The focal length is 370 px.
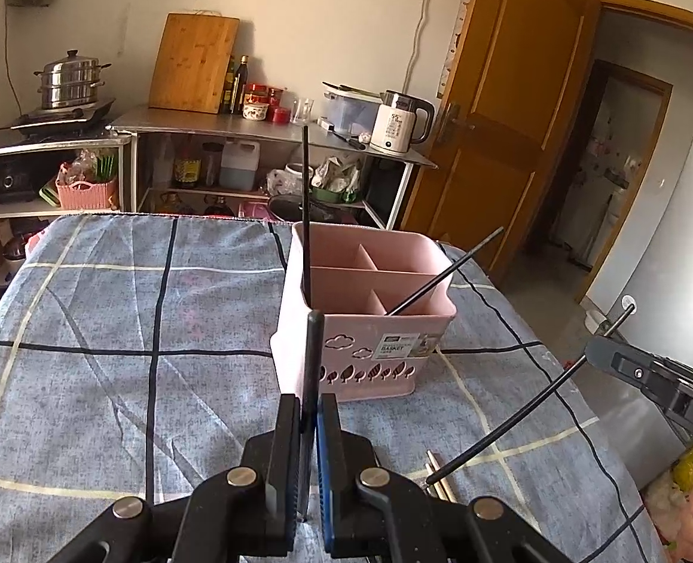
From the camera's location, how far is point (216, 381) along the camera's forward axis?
0.320 meters

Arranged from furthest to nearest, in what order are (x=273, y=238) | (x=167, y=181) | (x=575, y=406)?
(x=167, y=181) → (x=273, y=238) → (x=575, y=406)

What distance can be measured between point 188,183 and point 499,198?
4.812 feet

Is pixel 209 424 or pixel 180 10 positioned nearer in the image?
pixel 209 424

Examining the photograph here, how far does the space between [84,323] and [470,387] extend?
44.4cm

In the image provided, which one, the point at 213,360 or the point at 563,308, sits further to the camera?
the point at 563,308

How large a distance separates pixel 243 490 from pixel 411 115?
1376 mm

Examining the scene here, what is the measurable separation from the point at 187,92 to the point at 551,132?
5.614 ft

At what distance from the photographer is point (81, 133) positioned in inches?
36.02

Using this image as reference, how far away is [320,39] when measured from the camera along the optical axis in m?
1.374

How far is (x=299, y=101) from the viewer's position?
1.462 meters

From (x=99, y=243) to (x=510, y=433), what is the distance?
0.594 meters

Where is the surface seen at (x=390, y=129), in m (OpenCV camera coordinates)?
(0.168, -0.558, 1.269)

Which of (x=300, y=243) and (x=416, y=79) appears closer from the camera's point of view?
(x=300, y=243)

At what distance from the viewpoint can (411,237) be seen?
37.8cm

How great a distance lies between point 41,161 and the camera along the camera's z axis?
3.171ft

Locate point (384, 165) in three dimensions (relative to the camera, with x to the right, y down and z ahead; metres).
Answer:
(0.186, -0.544, 1.668)

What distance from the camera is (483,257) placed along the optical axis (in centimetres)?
192.1

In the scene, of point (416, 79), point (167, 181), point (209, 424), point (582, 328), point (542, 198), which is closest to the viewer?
point (209, 424)

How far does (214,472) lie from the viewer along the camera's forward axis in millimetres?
245

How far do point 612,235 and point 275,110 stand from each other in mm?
2588

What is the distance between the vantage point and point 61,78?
2.777 ft

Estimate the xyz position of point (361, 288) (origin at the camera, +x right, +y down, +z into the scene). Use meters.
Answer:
(0.013, 0.006, 0.330)
